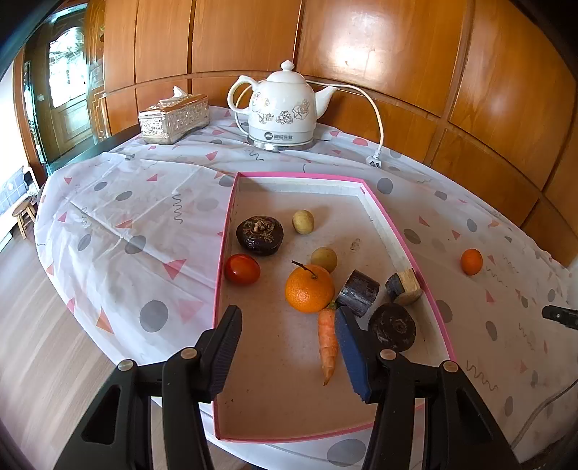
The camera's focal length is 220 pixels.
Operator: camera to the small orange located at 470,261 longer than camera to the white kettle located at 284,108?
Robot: no
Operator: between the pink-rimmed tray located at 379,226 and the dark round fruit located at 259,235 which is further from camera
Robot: the pink-rimmed tray
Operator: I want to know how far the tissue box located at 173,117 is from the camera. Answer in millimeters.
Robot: 404 mm
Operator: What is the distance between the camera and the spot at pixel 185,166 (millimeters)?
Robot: 340 mm
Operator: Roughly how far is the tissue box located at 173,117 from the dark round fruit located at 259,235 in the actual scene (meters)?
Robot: 0.430 m
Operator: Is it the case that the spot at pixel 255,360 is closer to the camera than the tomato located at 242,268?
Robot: yes
